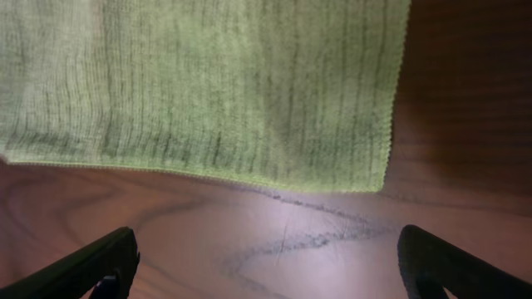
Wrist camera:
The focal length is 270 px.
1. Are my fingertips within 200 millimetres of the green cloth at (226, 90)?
yes
